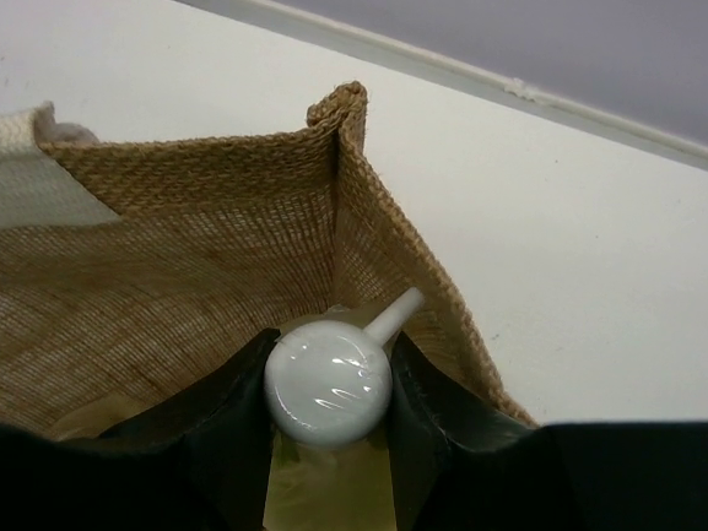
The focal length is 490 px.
Check whether the distance from the camera to the surface at (131, 342) exceeds 20 inches. Reply YES or NO. NO
Along the viewing direction, how far away is the surface at (346, 527) in inches? about 5.7 inches
I need to know which is nearer the camera, the surface at (623, 313) or the surface at (47, 65). the surface at (623, 313)
camera to the surface at (617, 48) distance pls
Use inches. about 13.9 inches
Who's farther from the camera here, the surface at (27, 253) or the surface at (585, 223)? the surface at (585, 223)
